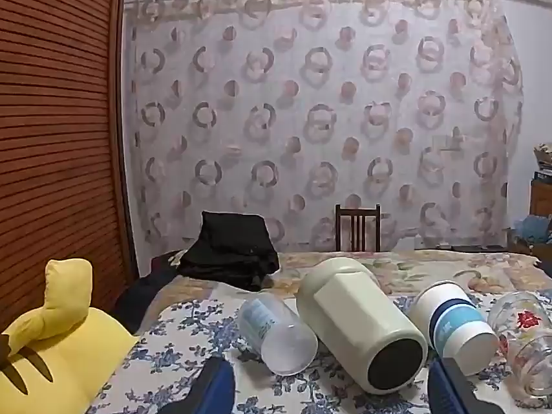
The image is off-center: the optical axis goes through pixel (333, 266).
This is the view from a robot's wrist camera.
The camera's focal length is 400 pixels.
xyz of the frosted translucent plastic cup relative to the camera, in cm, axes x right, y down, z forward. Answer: [-5.3, 6.4, 35.6]
